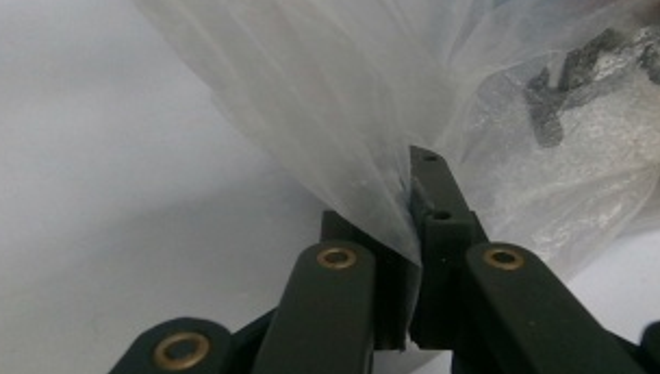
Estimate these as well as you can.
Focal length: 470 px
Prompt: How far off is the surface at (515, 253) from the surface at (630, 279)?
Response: about 7 cm

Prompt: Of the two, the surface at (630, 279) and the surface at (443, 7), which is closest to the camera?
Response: the surface at (630, 279)

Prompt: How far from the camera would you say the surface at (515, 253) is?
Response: about 8 cm

